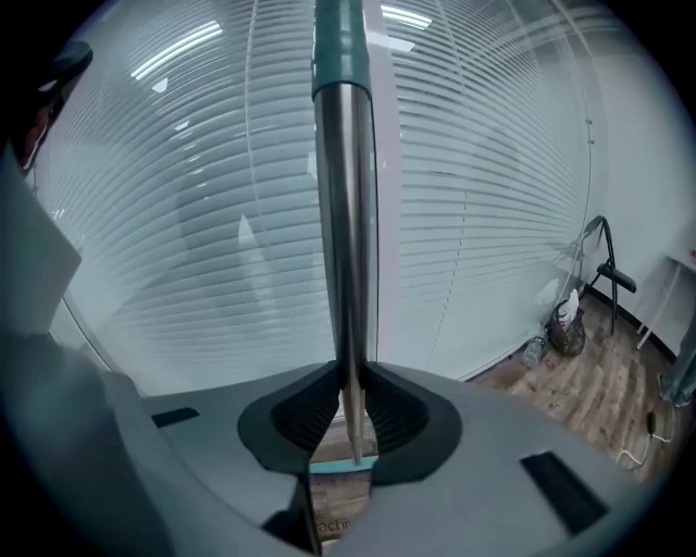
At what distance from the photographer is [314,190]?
201 millimetres

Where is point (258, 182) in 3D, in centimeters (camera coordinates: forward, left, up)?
(17.9, 12.1, 12.8)

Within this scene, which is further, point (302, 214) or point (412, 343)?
point (412, 343)

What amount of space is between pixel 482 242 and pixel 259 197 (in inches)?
15.70

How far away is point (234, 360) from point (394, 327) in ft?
1.205

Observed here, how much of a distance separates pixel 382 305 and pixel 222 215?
0.291 m

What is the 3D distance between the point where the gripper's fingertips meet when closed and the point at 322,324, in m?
0.203

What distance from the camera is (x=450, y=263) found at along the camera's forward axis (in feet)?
0.921

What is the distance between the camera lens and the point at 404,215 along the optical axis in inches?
8.92

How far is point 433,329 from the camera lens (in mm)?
354

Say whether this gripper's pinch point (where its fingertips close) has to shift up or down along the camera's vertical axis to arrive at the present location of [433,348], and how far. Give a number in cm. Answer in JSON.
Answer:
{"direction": "down", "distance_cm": 13.1}

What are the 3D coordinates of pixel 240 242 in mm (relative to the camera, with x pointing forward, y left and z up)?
(209, 160, 55)

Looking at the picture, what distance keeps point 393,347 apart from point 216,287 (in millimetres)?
371

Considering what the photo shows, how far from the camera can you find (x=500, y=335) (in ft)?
1.598

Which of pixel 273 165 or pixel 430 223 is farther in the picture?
pixel 430 223

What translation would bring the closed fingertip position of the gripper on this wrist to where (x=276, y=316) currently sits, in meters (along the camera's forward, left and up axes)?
(0.169, 0.126, -0.011)

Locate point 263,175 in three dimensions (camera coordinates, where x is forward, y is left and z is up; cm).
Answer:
(17.7, 11.4, 13.6)

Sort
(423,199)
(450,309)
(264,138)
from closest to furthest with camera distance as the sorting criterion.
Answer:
(264,138) < (423,199) < (450,309)

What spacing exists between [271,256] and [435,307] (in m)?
0.324

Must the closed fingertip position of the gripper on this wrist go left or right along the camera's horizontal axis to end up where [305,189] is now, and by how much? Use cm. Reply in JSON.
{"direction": "left", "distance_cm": 5.4}

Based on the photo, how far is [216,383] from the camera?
1.124 feet

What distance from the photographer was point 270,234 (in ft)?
0.702

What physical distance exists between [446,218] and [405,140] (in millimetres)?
135

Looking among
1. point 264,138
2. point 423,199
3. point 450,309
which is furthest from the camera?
point 450,309

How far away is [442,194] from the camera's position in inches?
8.66

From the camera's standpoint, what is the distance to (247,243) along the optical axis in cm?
21.2

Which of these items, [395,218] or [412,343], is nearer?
[395,218]
